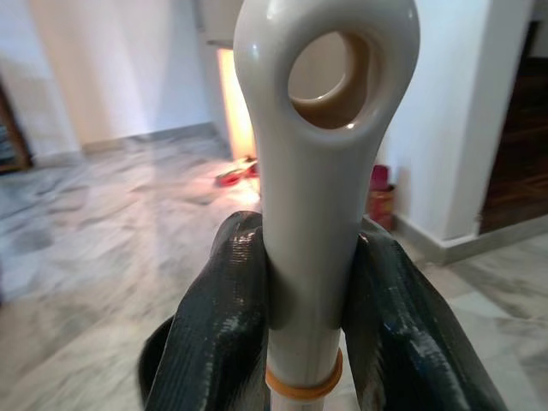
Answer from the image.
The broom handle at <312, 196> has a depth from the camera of 6.2 cm.
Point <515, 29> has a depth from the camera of 92.9 cm.
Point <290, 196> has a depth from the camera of 6.4 cm.
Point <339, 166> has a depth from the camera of 6.0 cm.
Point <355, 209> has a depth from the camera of 6.7 cm.
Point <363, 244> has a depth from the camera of 7.8 cm.
